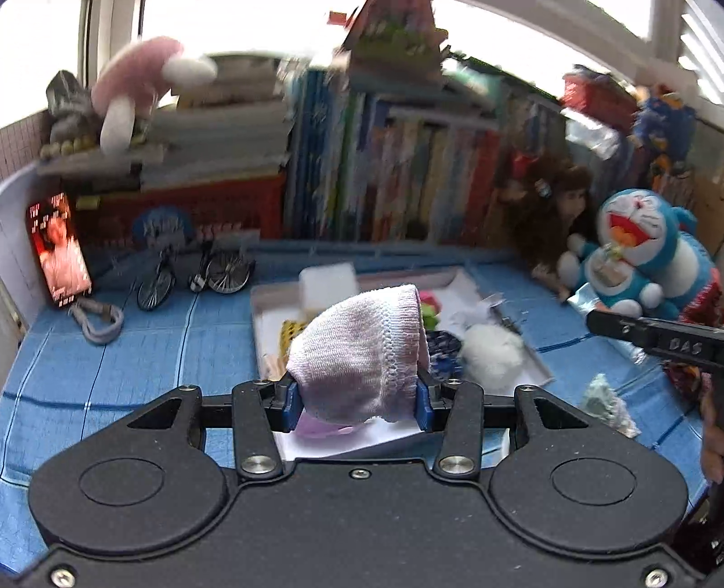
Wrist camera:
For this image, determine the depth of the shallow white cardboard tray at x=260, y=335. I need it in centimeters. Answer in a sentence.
From where the picture was taken, the shallow white cardboard tray at x=260, y=335 is about 36.3 cm away.
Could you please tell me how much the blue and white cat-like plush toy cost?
Sorry, I can't tell the plush toy's price from a photo.
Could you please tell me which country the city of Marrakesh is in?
Morocco
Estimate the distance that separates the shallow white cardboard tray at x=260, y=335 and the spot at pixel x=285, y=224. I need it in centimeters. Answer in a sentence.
The spot at pixel x=285, y=224 lies at a distance from the shallow white cardboard tray at x=260, y=335 of about 21.0 cm.
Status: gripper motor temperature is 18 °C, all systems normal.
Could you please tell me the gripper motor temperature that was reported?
The reported gripper motor temperature is 18 °C.
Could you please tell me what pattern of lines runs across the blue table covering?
A grid of pale lines
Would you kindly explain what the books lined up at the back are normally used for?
Books are normally used for reading and learning.
